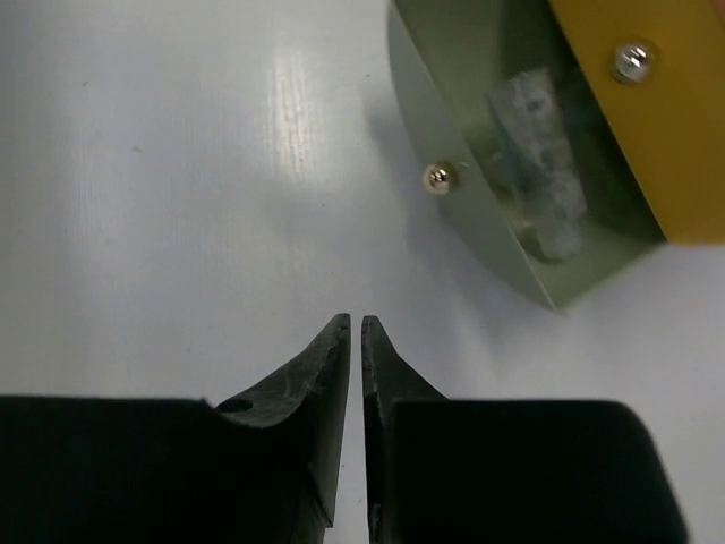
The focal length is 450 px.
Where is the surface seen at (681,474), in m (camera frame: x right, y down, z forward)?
(0.259, 0.172, 0.369)

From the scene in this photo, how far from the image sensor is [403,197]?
1.130ft

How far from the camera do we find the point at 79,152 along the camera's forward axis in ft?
0.994

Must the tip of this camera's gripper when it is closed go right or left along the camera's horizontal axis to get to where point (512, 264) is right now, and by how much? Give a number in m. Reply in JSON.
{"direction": "right", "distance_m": 0.096}

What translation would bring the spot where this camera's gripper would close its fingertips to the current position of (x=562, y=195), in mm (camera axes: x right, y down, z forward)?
(122, -64, 122)

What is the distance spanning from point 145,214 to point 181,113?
0.078 m

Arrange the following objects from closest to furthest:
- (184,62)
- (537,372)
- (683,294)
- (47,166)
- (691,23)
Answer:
(691,23)
(47,166)
(184,62)
(537,372)
(683,294)

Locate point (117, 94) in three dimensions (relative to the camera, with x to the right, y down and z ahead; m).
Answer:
(-0.181, -0.123, 0.311)

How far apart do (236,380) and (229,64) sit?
0.757ft

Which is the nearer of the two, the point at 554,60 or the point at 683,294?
the point at 554,60

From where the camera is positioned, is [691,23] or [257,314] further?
[257,314]

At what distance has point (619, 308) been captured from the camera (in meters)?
0.372

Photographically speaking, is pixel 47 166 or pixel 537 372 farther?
pixel 537 372

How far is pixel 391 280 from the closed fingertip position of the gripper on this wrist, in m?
0.189

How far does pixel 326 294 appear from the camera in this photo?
32.7cm

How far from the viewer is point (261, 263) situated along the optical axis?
31.9 centimetres

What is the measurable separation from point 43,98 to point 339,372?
1.046 ft

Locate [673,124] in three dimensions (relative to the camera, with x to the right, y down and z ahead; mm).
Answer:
(159, -77, 233)

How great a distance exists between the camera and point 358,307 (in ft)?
1.083

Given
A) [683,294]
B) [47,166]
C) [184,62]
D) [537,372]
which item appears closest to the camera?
[47,166]

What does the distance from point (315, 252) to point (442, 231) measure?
100 millimetres

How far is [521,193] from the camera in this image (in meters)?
0.279

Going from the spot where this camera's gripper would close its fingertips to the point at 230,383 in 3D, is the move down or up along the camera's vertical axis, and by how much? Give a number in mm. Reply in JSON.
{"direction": "down", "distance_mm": 61}

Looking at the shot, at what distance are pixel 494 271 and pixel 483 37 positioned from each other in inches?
6.62

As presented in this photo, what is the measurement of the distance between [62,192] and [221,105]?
0.403 feet

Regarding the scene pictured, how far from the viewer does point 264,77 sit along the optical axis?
0.332 meters

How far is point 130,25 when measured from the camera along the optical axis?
317 millimetres
